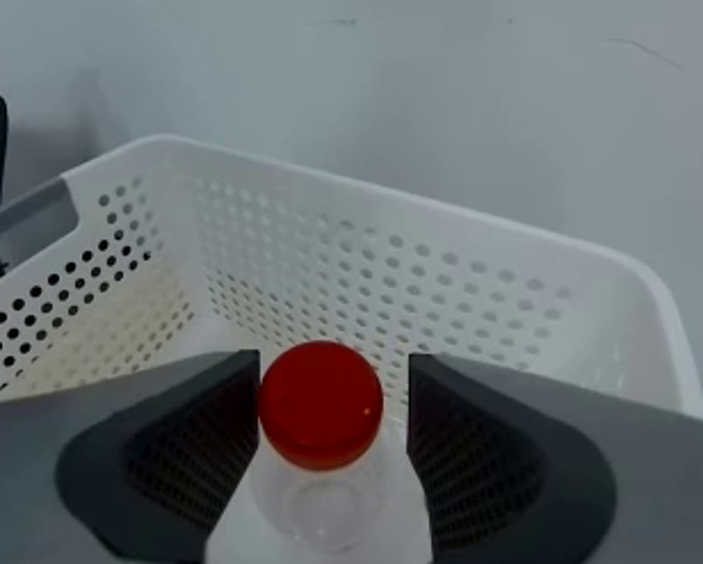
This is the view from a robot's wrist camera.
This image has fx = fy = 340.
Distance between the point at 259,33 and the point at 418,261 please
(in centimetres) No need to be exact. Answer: About 55 cm apart.
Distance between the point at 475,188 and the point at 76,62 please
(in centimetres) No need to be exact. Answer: About 125 cm apart.
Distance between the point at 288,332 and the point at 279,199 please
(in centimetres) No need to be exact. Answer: About 14 cm apart.
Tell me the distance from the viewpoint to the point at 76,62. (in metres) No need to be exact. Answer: Roughly 0.77 m.
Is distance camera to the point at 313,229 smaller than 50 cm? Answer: Yes
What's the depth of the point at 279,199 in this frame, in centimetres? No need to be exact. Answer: Close to 22 cm.
